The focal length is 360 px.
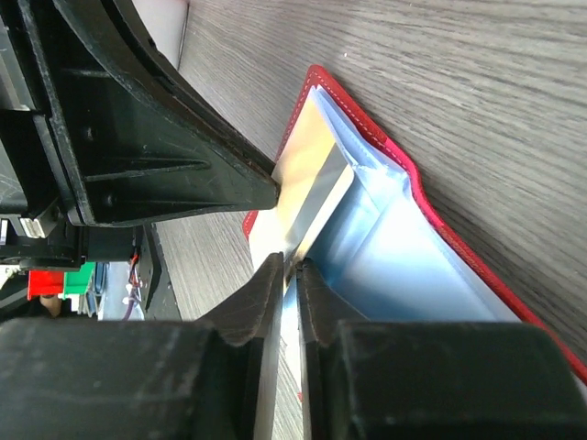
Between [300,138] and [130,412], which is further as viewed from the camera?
[300,138]

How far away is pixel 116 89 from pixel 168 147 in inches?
1.08

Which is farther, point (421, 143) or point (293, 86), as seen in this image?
point (293, 86)

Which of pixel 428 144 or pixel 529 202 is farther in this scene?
pixel 428 144

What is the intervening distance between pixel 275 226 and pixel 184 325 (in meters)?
0.132

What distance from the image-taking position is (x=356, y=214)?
12.9 centimetres

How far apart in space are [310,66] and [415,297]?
0.379 feet

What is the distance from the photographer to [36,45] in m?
0.107

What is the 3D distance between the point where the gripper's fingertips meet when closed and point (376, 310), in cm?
4.5

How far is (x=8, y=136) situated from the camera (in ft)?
0.383

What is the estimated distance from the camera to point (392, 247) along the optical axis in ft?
0.375

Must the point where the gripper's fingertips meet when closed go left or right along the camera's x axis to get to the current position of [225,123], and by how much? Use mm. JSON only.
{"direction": "left", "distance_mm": 28}

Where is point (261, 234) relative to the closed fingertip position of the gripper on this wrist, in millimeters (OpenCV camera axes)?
(-14, -11, 33)

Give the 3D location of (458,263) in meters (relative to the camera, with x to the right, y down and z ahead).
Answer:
(0.044, 0.012, 0.095)

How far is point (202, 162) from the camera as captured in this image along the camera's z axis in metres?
0.150

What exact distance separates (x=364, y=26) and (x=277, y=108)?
67 millimetres

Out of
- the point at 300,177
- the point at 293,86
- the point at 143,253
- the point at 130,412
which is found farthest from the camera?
the point at 143,253

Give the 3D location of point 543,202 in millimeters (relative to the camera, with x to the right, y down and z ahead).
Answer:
(59, -4, 84)

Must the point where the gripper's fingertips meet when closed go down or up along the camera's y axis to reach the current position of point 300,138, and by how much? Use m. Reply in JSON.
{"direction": "up", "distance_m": 0.053}

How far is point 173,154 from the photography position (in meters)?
0.147

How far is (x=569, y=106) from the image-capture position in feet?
0.265

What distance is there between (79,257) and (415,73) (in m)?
0.417

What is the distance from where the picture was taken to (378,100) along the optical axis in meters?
0.131

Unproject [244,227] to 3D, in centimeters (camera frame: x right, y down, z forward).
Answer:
(-3.0, 0.5, 21.6)

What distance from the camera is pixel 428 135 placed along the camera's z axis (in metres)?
0.112

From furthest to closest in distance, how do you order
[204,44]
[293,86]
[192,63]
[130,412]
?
[192,63]
[204,44]
[293,86]
[130,412]
